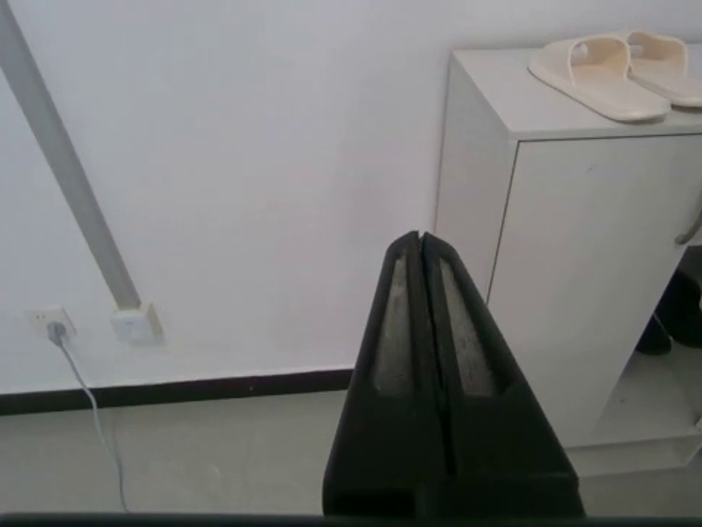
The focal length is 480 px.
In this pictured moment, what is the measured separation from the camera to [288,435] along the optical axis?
93.8 cm

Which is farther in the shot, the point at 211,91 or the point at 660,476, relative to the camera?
the point at 660,476

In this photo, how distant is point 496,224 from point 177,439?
77.2 cm

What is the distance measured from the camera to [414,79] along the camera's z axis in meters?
0.632

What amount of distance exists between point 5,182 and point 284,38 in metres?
0.436

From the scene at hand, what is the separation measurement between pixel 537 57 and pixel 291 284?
1.689 feet

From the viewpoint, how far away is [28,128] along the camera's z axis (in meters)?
0.631

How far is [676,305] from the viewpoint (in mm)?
742

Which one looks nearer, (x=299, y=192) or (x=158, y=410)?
(x=299, y=192)

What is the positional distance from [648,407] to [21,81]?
1094 millimetres

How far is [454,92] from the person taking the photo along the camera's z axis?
1.958 feet

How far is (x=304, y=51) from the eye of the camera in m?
0.602

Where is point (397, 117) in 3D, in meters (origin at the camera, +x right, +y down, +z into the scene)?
(0.064, -0.203, 0.662)

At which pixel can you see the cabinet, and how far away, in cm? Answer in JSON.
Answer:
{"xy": [603, 278], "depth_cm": 53.0}

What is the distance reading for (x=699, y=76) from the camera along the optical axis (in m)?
0.526

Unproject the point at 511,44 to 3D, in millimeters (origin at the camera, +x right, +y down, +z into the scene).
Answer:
(211, -290, 615)

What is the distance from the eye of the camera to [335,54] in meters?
0.607
